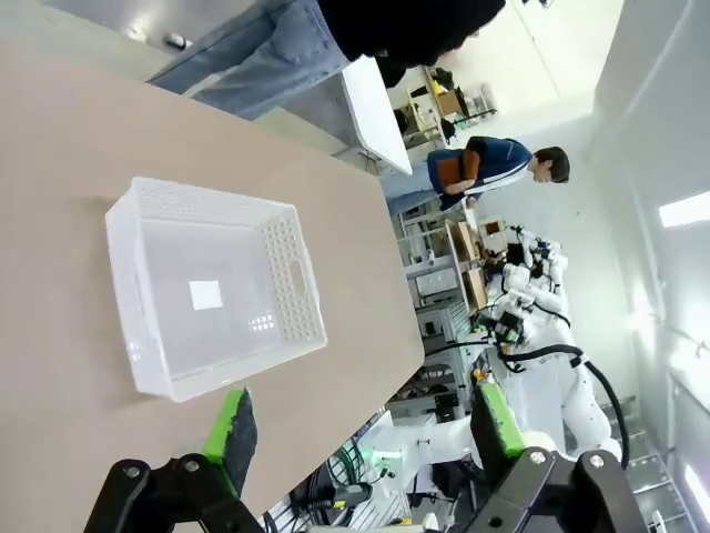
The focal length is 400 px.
What is the distance between the camera and point (x=26, y=354)?
1) 0.26 meters
2) 0.38 meters
3) 0.17 meters
1
Of point (x=692, y=164) and point (x=345, y=231), which has the smaller depth?
1) point (x=345, y=231)
2) point (x=692, y=164)
1
Okay, point (x=586, y=302) versus point (x=673, y=441): which one's closer to the camera?
1) point (x=673, y=441)
2) point (x=586, y=302)
1
